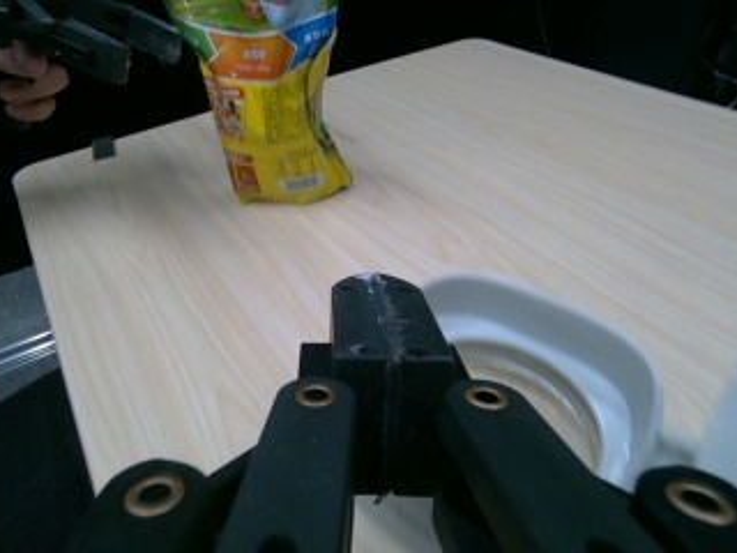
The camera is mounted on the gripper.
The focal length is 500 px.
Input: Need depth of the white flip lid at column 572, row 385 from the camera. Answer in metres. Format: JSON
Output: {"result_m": 0.262}
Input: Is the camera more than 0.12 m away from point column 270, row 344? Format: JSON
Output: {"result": true}
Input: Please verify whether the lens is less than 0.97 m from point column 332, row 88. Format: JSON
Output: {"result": true}
